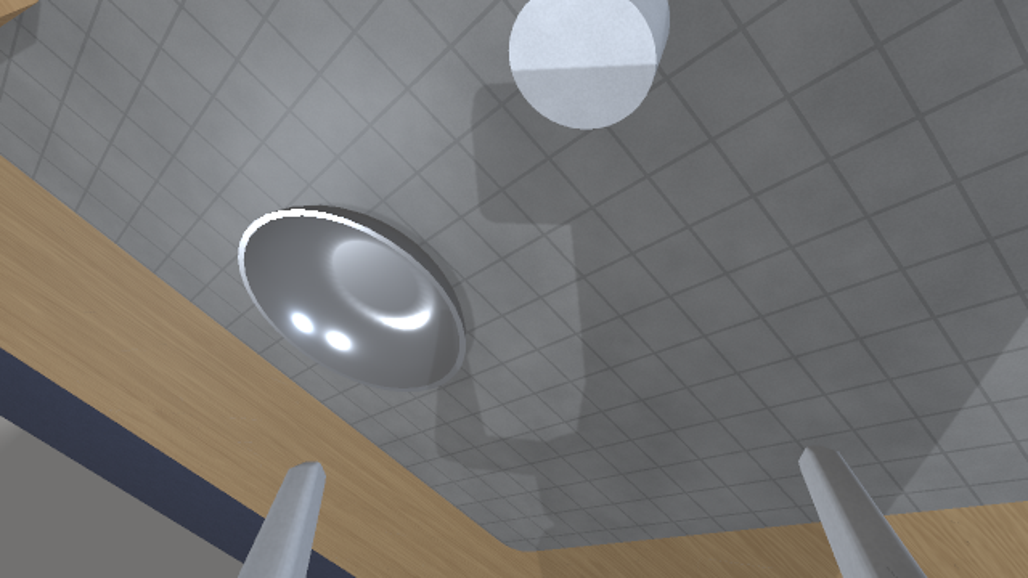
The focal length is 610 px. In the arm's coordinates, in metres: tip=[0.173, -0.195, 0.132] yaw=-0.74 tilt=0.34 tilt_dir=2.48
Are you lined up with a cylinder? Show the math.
Cylinder: at (588, 56)
Spot straight below the gripper: (662, 126)
Gap right in the picture ≈ -0.023 m
Gap up in the picture ≈ 0.034 m
Picture right, in the arm's axes = (cos(yaw), sin(yaw)) = (cos(-0.74), sin(-0.74)) = (0.738, -0.674)
Picture up, in the arm's axes = (-sin(yaw), cos(yaw)) = (0.674, 0.738)
Move = gap right × picture right + gap up × picture up = -0.023 × (0.738, -0.674) + 0.034 × (0.674, 0.738) = (0.006, 0.041) m
Target = tip + move = (0.173, -0.195) + (0.006, 0.041) = (0.179, -0.154) m
Distance to move = √(0.006² + 0.041²) = 0.041 m
Lined up (within 0.02 m)? 0.041 ≥ 0.02, so no
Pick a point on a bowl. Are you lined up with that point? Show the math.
Bowl: at (354, 296)
Spot straight below the gripper: (662, 126)
Gap right in the picture ≈ -0.143 m
Gap up in the picture ≈ -0.121 m
Picture right, in the arm's axes = (cos(yaw), sin(yaw)) = (cos(-0.74), sin(-0.74)) = (0.738, -0.674)
Picture up, in the arm's axes = (-sin(yaw), cos(yaw)) = (0.674, 0.738)
Move = gap right × picture right + gap up × picture up = -0.143 × (0.738, -0.674) + (-0.121) × (0.674, 0.738) = (-0.187, 0.007) m
Target = tip + move = (0.173, -0.195) + (-0.187, 0.007) = (-0.014, -0.188) m
Distance to move = √((-0.187)² + 0.007²) = 0.187 m
Lined up (within 0.02 m)? 0.187 ≥ 0.02, so no
